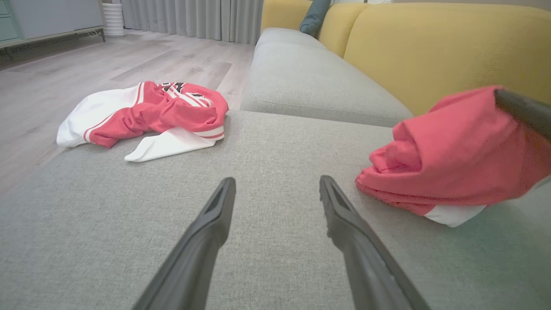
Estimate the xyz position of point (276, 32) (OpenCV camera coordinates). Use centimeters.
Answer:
(0.6, -114.0, 200.6)

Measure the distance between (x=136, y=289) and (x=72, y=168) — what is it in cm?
19.4

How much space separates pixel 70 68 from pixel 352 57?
2.05 m

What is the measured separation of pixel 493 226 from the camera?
239 mm

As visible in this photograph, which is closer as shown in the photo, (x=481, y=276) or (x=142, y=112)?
(x=481, y=276)

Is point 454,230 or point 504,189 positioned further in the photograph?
point 454,230

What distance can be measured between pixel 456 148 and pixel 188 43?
3.37 m

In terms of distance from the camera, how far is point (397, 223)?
0.747ft

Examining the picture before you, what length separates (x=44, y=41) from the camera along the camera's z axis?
6.859 feet

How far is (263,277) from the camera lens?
170 mm

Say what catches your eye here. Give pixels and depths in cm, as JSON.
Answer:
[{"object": "wooden floor", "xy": [84, 55], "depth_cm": 188.3}, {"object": "yellow backrest", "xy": [433, 46], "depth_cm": 70.2}]

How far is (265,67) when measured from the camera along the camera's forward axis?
0.86 meters

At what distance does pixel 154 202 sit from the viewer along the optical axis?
0.22 m

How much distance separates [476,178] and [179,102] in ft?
1.12

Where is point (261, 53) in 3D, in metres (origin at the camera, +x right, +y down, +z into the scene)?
(-0.072, -0.529, 1.133)

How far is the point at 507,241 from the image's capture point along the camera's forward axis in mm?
224

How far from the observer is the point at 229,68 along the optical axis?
2.11 m

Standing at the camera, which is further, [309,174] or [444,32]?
[444,32]
